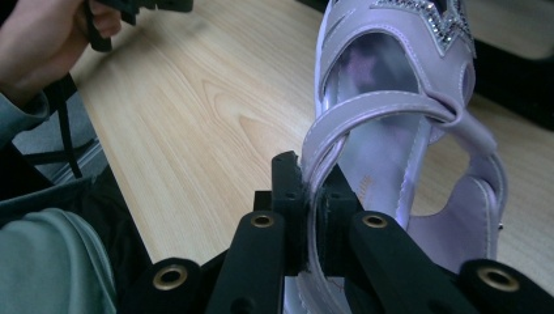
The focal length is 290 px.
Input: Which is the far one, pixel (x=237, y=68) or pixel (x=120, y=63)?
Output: pixel (x=120, y=63)
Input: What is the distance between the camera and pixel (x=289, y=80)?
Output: 10.0in
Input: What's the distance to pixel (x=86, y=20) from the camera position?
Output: 12.6in
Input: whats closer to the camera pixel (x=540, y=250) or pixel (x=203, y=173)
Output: pixel (x=540, y=250)
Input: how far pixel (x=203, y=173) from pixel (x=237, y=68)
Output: 4.4in
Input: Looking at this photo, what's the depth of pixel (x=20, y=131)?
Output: 13.3in
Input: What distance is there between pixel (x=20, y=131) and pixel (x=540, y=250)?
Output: 19.3in
